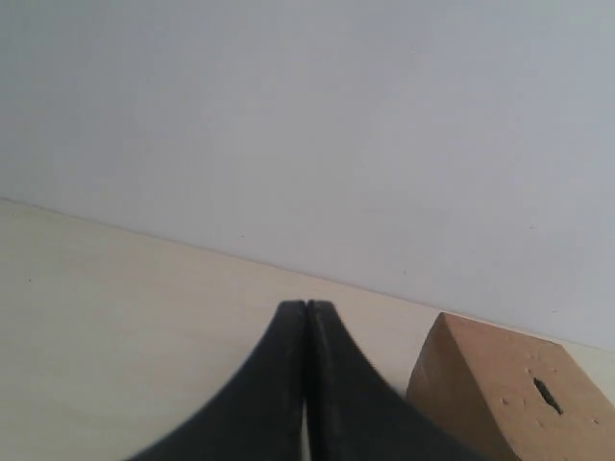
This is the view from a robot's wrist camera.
Q: the depth at point (231, 287) in metres?
A: 0.619 m
Q: Give me the depth of point (492, 226). Use metres.
A: 0.691 m
Q: What's the distance to point (395, 88) from the camera position in metres?
A: 0.622 m
Q: camera to point (409, 228) distance pls
Use metres.
A: 0.692 m
Q: is point (219, 290) behind point (367, 299) depth-wise
True or false?
A: false
Q: depth from camera for point (79, 226)
Use metres.
A: 0.666 m
